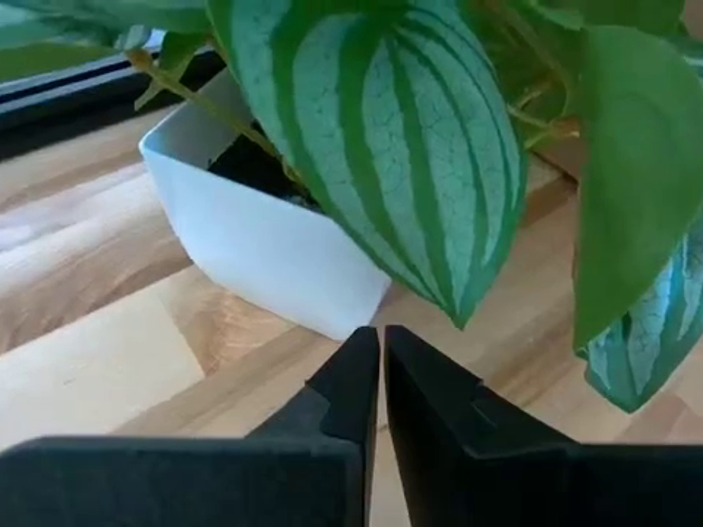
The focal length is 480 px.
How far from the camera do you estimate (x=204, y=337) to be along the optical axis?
0.545 feet

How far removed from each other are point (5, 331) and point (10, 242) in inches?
1.72

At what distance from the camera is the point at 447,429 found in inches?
2.40

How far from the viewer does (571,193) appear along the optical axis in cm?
20.2

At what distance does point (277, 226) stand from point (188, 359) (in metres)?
0.061

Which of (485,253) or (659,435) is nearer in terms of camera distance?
(485,253)

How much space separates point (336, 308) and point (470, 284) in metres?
0.082

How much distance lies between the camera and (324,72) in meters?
0.073

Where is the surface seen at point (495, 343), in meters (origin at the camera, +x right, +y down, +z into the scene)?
(0.048, 0.027, 0.159)

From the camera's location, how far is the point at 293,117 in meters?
0.069

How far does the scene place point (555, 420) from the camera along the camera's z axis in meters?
0.144

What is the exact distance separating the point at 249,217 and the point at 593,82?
0.092 metres

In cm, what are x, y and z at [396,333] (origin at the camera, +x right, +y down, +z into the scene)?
(0.9, 1.4, 9.8)

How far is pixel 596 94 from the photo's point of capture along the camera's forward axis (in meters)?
0.087

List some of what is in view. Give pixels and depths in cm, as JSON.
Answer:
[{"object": "small potted plant", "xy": [262, 236], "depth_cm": 14.3}]

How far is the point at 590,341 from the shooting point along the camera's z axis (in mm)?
100

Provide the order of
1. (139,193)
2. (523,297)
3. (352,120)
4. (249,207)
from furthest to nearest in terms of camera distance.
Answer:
(139,193) > (523,297) > (249,207) > (352,120)

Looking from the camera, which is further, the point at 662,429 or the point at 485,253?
the point at 662,429
